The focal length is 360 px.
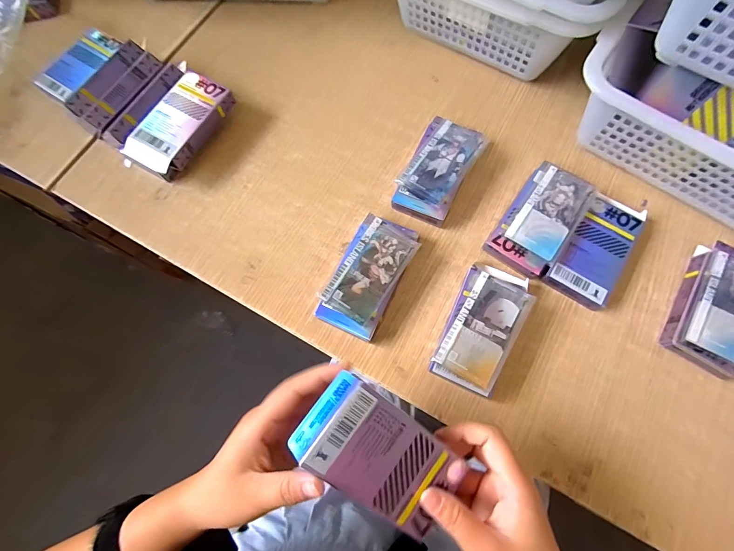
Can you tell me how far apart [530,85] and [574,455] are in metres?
0.428

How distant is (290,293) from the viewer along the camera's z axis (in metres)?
0.384

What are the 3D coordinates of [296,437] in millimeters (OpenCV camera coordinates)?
(-44, 100, 223)

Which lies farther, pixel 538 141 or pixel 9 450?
pixel 9 450

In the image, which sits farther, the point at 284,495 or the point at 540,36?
the point at 540,36

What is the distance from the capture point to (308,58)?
48.0cm

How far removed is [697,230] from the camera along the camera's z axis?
1.298 feet

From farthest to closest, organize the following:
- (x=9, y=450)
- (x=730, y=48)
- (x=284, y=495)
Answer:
(x=9, y=450)
(x=730, y=48)
(x=284, y=495)

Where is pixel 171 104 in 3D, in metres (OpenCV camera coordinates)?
(-0.227, -0.199, 0.417)

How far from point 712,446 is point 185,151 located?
602 mm

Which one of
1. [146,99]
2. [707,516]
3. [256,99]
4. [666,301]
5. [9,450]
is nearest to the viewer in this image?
[707,516]

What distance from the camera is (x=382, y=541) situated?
1.320 feet

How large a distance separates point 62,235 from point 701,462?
1.885 metres

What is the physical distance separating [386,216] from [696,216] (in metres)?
0.342

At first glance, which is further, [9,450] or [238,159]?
[9,450]

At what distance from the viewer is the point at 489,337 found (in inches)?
13.08

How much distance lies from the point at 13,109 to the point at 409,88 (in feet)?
1.686

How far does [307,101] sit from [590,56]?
0.312 metres

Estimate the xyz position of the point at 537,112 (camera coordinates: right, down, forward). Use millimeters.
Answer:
(212, -203, 448)

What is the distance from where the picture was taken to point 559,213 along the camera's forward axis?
370mm

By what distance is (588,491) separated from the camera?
1.055 ft

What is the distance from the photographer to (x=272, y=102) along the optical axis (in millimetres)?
460

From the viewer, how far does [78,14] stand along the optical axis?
20.22 inches
